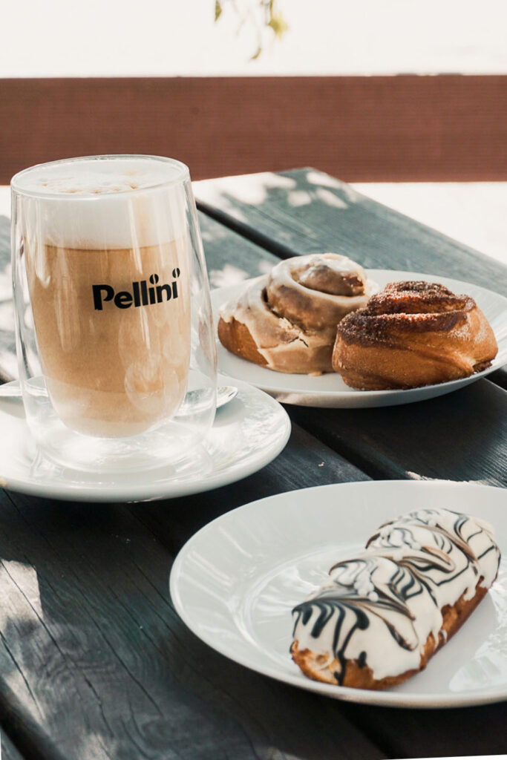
How far back is the glazed pastry bun located at <413, 339> relative to the glass coffee mug located at <111, 311>, as seen by the camera in mm? A rough figure will do.

Around 100 millimetres, I think.

How far back is the point at <459, 341> relative to the milk foam located at <102, 202>, as seen by the camera in mm? A rough figure will do.

Around 108 millimetres, I think.

What's the distance to the point at <278, 638> from the camera position in mm? A rough figure will do.

Roughly 553 millimetres from the viewpoint.

What's the 3D distance the glazed pastry bun located at <413, 339> to the milk foam located at <102, 202> in mm? A rough figure will do.

Roughly 196 millimetres in a straight line.

camera to the point at <8, 623> distance pls
Measure in mm. A rough figure will do.

Roughly 589 millimetres.

How much distance separates the camera from the point at <412, 647> in mm? A rough figure will do.

The depth is 523 millimetres.

The point at <459, 341> and the point at <278, 638>: distance in mm? A rough figure will do.

~256 millimetres

distance from the glass coffee mug located at <111, 311> to the point at <8, 623> in mm? A rough figure will do.

Looks like 152 millimetres.

